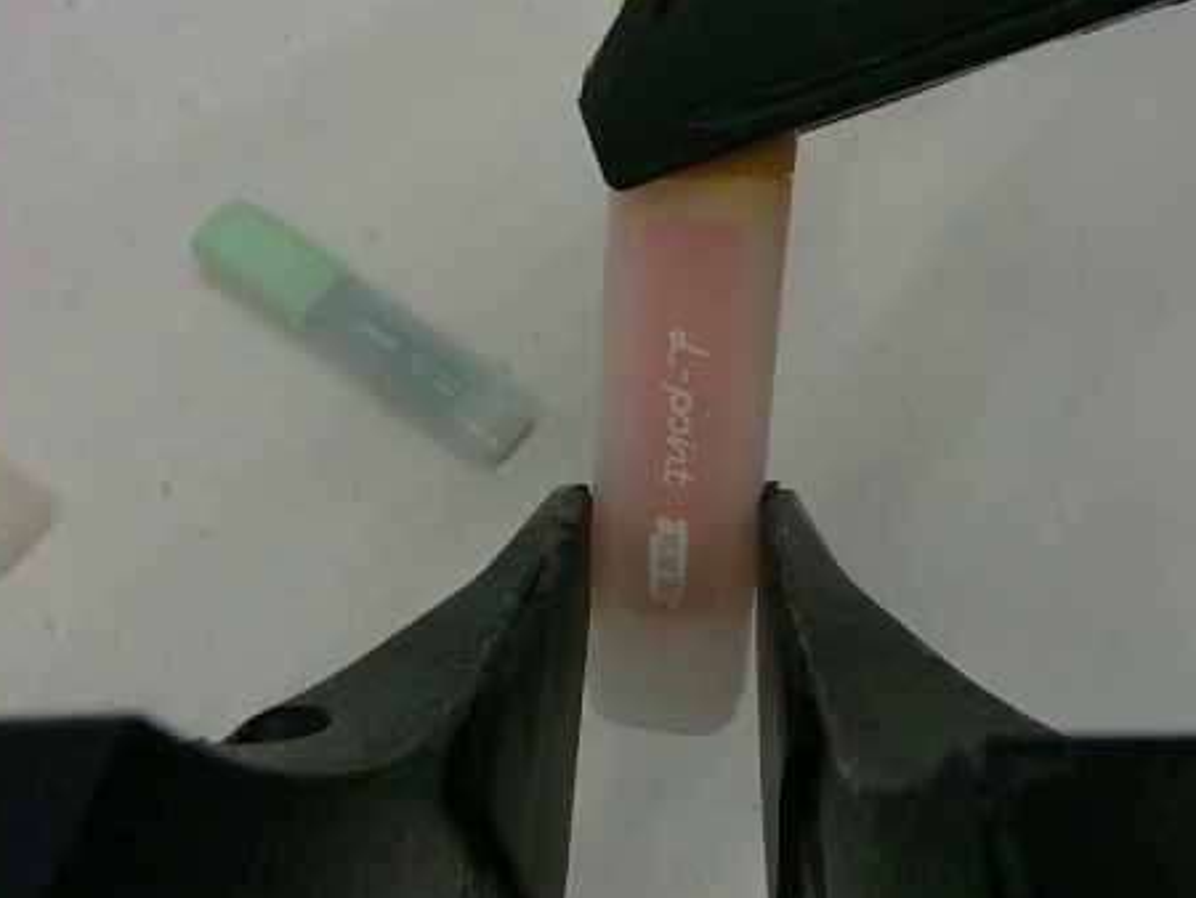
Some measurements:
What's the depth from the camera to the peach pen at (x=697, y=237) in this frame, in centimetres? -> 13.0cm.
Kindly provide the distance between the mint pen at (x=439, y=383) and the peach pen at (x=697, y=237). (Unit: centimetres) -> 20.7cm.
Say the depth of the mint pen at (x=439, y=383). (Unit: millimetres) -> 315mm.
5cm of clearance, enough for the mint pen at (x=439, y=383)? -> Yes.
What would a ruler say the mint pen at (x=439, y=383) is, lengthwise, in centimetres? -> 11.9cm.
